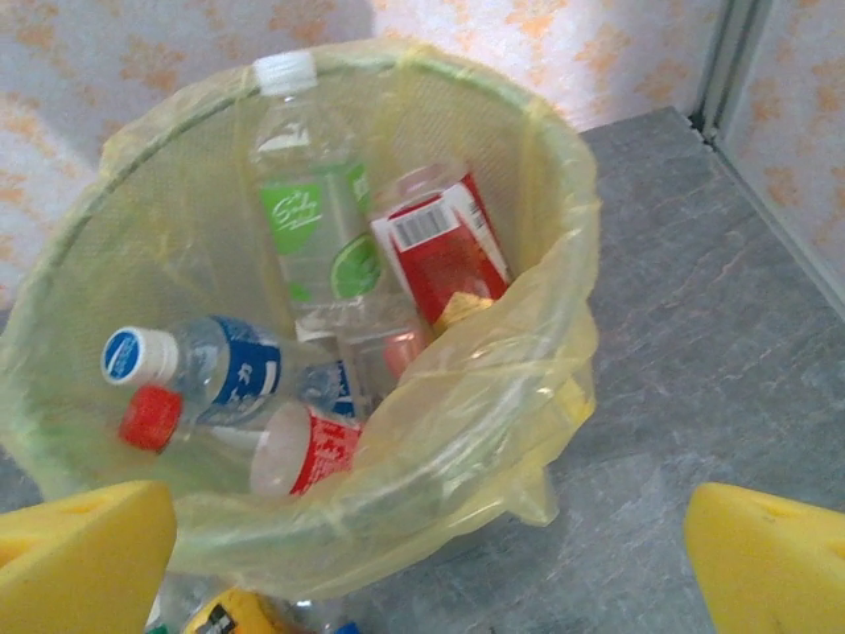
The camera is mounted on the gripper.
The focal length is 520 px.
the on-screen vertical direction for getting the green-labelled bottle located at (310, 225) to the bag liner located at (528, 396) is down
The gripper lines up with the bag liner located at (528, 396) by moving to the right.
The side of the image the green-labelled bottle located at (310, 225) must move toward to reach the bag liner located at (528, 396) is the right.
